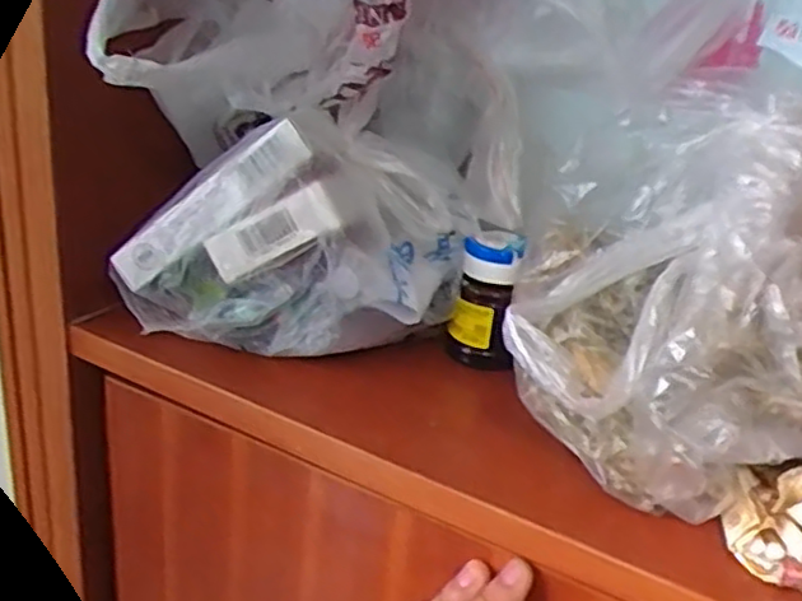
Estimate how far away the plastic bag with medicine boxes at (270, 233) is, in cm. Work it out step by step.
Endpoints: (111, 256), (461, 256)
Real size ≈ 19.6 cm
Size in the image = 461 - 111 = 350 px
Focal length ≈ 800 px
Distance from the camera = focal length × real size / size in the image = 800 × 19.6 / 350 = 44.8 cm
